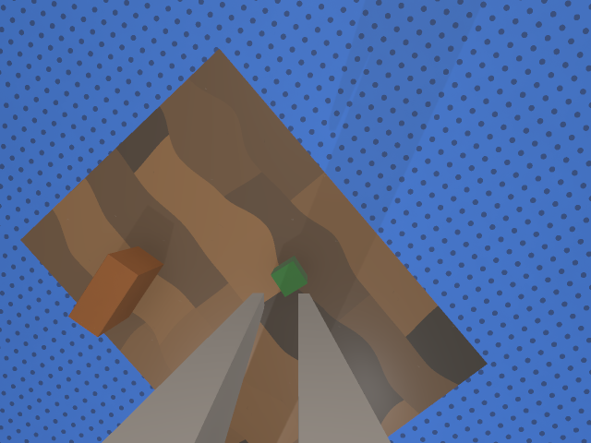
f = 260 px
Q1. Along the approach direction, how far is the block at pixel <289, 276> past the fingertips?
A1. Approximately 97 millimetres.

Q2. Starting from the current fingertip position, how should the arm move in the gripper frame to reach the surface at <59, 441>?
A2. 274 millimetres to the left, 224 millimetres down and 138 millimetres forward in the gripper frame.

Q3. In the image seen by the wrist camera, must the arm shift upward or downward to aim at the surface at <403, 388>?
A3. Nudge it down.

Q4. Find the gripper-frame vertical offset from the pointing axis to the surface at <45, 43>.
A4. Estimate: 228 millimetres up.

